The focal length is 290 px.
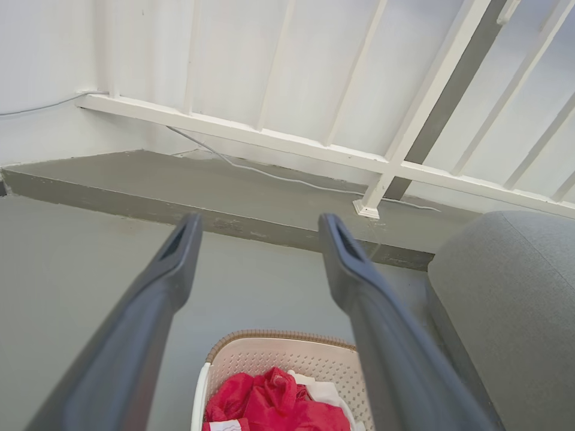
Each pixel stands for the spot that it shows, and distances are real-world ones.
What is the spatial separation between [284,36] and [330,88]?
355 mm

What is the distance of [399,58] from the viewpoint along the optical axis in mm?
921

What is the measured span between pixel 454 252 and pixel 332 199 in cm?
38.6

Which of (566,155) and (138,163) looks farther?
(566,155)

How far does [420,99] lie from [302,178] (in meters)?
0.419

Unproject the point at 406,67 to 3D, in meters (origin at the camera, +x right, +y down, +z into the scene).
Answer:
(0.372, -0.467, 0.939)

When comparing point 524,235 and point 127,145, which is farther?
point 127,145

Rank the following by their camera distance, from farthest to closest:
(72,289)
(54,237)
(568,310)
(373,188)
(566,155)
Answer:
(566,155), (373,188), (54,237), (72,289), (568,310)

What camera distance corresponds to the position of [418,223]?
1.001 metres

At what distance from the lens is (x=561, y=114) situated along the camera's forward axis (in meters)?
0.839

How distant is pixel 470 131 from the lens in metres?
1.038

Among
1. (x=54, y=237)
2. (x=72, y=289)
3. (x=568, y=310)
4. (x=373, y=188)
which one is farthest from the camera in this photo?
(x=373, y=188)

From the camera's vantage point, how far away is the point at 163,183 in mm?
772

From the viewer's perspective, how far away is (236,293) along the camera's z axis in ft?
2.167

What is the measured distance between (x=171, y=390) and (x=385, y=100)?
3.302ft

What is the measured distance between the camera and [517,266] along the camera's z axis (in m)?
0.550

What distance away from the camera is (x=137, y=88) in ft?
2.474

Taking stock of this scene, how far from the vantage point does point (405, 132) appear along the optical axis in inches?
31.53

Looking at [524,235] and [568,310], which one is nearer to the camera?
[568,310]

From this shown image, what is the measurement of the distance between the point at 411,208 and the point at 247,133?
0.652 meters

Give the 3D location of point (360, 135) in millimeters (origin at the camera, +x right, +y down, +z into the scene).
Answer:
(258, -288, 1068)

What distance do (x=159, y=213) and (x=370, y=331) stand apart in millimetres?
755

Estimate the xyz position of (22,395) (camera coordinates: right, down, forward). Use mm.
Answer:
(-400, 277, 385)
